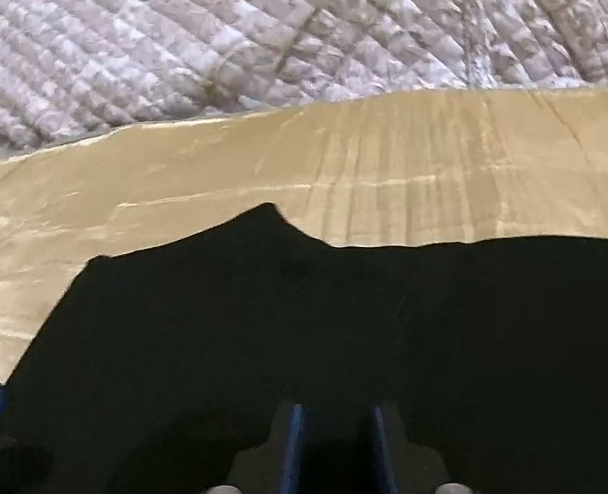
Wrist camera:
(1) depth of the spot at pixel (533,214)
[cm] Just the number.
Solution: 20.2
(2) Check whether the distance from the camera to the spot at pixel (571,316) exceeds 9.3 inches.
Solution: no
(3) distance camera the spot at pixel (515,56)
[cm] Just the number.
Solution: 40.1
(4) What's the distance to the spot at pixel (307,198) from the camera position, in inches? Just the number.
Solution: 10.6
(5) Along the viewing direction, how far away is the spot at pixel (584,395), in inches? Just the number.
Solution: 4.2
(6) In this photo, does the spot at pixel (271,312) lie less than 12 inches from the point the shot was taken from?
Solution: yes
